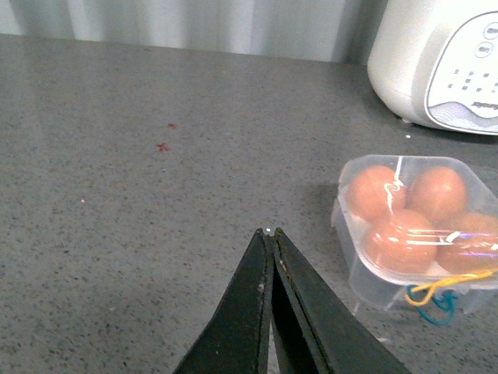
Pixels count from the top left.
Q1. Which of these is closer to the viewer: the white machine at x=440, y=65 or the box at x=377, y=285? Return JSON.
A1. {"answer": "box"}

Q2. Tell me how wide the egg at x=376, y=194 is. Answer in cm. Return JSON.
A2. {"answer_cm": 4.0}

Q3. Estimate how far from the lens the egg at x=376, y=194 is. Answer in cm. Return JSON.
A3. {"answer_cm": 23.3}

